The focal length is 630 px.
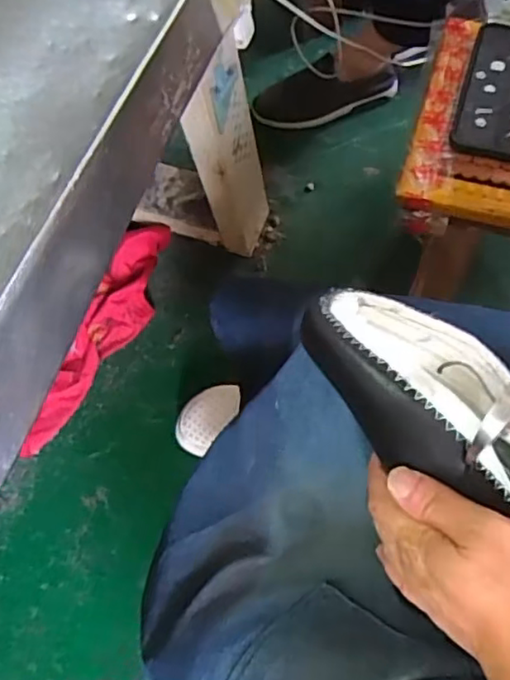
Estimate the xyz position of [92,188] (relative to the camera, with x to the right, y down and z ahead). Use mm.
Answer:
(-84, -81, 333)

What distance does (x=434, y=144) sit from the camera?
594 mm

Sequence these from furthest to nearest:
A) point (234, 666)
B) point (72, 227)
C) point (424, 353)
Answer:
point (234, 666), point (424, 353), point (72, 227)

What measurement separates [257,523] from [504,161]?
0.40 meters

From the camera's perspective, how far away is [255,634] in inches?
16.93

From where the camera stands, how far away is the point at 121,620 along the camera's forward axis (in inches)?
36.90

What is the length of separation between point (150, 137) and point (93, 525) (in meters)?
0.75

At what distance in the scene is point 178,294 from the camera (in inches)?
42.62

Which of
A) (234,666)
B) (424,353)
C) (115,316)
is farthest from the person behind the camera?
(115,316)

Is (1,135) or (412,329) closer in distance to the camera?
(1,135)

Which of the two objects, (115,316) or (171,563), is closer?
(171,563)

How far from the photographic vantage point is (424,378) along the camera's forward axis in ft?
1.14

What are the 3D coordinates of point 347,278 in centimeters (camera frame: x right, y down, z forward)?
(16.9, -11.4, 110.8)

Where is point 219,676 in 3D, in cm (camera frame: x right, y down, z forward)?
(-2.0, 21.2, 41.8)

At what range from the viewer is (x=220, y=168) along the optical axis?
83.2 cm

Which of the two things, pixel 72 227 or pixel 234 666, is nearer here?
pixel 72 227

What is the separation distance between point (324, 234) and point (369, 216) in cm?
9.3

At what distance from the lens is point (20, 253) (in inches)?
12.60

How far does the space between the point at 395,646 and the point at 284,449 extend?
0.15m

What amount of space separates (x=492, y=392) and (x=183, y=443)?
2.194 ft

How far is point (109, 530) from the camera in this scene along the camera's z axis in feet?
3.20

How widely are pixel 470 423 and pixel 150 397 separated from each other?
0.77 meters

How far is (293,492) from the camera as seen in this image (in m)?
0.47
